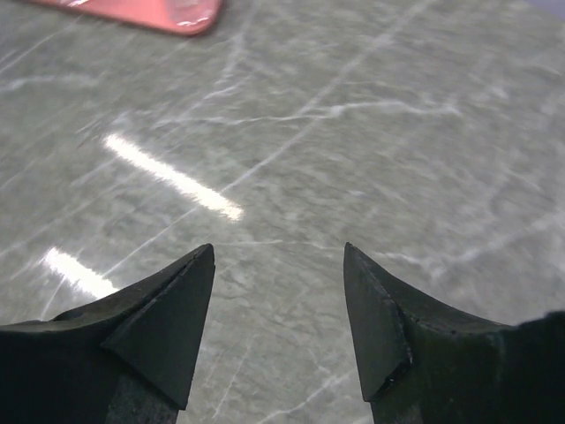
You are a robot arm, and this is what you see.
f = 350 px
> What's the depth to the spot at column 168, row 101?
I'd say 16.1 inches.
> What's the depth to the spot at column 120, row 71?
I'd say 16.4 inches.
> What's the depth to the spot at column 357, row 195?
I'd say 15.4 inches.
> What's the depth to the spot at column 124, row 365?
I'd say 2.8 inches.
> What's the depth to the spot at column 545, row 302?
I'd say 14.5 inches.
